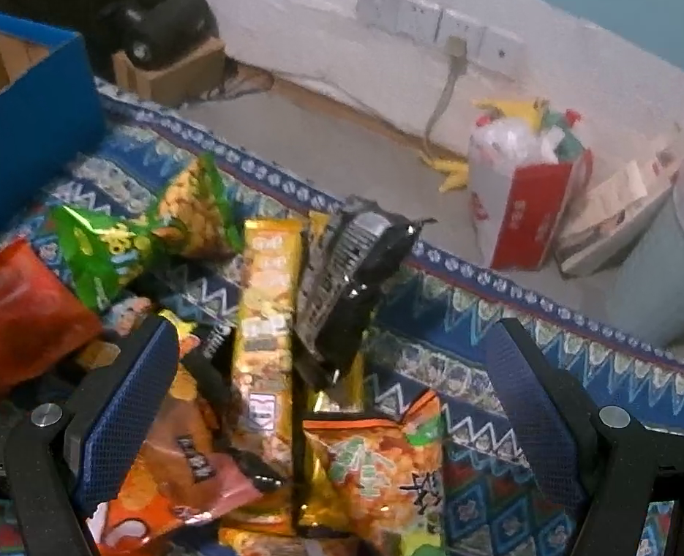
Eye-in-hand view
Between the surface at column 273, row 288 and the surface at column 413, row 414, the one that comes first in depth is the surface at column 413, row 414.
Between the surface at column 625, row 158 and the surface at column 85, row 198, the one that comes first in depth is the surface at column 85, row 198.
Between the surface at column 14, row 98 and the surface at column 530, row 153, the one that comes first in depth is the surface at column 14, row 98.
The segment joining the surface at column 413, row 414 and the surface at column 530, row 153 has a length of 515 millimetres.
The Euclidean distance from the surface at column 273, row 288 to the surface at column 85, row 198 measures 186 millimetres.
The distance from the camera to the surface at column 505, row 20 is 649 millimetres.
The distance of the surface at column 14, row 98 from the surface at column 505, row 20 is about 735 millimetres.
